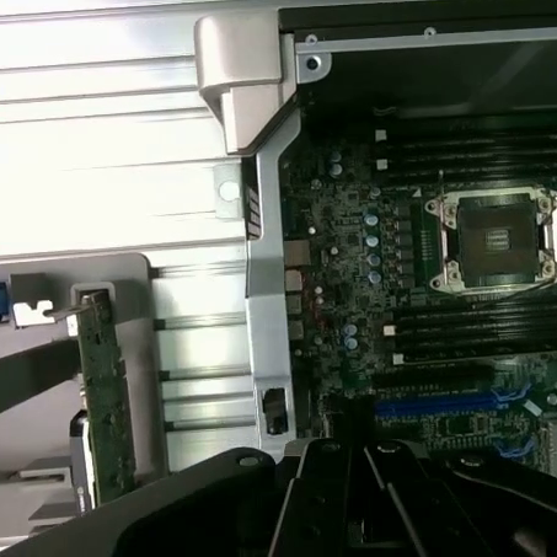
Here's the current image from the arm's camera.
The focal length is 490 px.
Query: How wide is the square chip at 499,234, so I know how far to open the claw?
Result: Around 5.8 cm.
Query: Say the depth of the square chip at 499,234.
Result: Around 35.4 cm.
